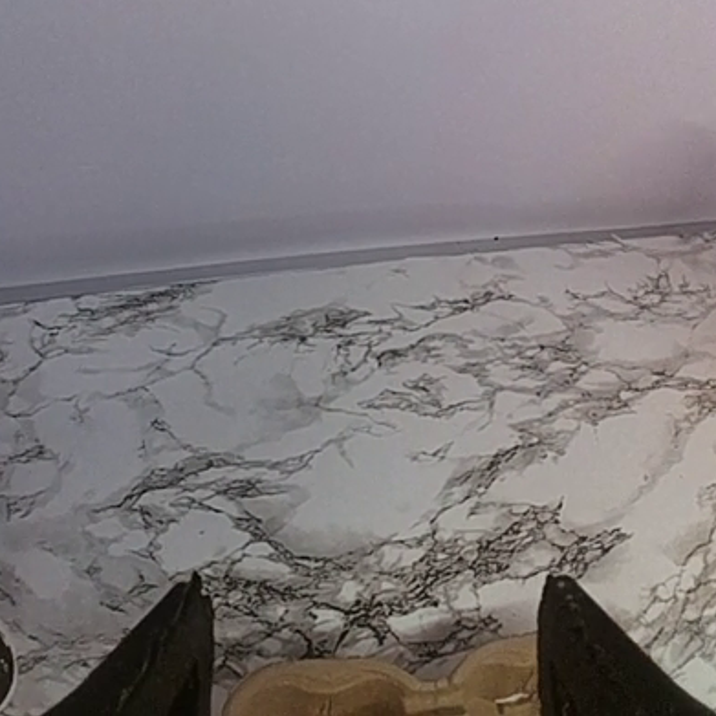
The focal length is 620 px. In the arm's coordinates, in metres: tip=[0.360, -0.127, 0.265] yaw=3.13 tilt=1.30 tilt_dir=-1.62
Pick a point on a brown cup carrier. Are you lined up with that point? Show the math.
Brown cup carrier: at (493, 682)
Where the gripper would land if it went straight down: below the picture
Offset right in the picture ≈ 0.097 m
Offset up in the picture ≈ 0.042 m
Picture right, in the arm's axes = (cos(yaw), sin(yaw)) = (cos(3.13), sin(3.13)) = (-1.000, 0.012)
Picture up, in the arm's axes = (-sin(yaw), cos(yaw)) = (-0.012, -1.000)
Move = offset right × picture right + offset up × picture up = 0.097 × (-1.000, 0.012) + 0.042 × (-0.012, -1.000) = (-0.098, -0.041) m
New position = tip + move = (0.360, -0.127) + (-0.098, -0.041) = (0.262, -0.168) m
Distance to move = √((-0.098)² + (-0.041)²) = 0.106 m
Lined up (within 0.02 m)? 0.106 ≥ 0.02, so no
